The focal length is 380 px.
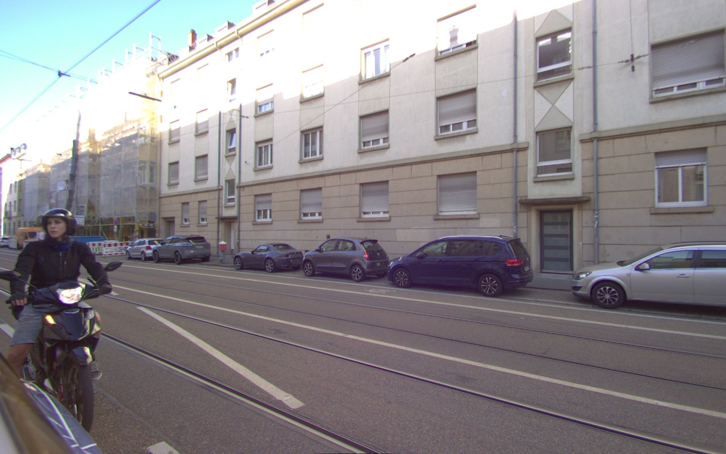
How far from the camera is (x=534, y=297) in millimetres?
10017

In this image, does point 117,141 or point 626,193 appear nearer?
point 626,193

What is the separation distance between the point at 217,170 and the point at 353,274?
16587mm

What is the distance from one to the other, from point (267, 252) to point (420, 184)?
24.3ft

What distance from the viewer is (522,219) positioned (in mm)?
13582

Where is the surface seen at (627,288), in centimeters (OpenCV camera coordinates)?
(613, 138, 857)

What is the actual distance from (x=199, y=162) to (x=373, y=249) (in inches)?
766

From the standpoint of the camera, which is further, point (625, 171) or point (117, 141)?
point (117, 141)

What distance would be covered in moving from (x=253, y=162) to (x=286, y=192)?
370cm

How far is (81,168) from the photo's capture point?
1488 inches

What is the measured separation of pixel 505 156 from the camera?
1398cm

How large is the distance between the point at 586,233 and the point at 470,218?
3.94 metres

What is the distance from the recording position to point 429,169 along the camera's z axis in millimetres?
15893

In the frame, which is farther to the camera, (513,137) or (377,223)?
(377,223)

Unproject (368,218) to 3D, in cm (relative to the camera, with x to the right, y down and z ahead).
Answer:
(55, -35, 1809)

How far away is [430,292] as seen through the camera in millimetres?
11154

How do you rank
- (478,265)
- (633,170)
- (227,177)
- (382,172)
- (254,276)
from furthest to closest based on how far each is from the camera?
1. (227,177)
2. (382,172)
3. (254,276)
4. (633,170)
5. (478,265)

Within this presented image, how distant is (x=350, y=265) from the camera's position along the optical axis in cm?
1358

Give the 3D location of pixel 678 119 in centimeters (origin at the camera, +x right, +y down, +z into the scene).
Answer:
(923, -296, 1084)

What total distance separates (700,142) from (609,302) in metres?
5.90

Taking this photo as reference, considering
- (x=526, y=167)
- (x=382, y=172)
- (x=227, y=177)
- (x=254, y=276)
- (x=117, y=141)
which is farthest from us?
(x=117, y=141)

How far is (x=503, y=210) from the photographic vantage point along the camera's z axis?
14.0 meters

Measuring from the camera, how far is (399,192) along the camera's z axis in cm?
1677
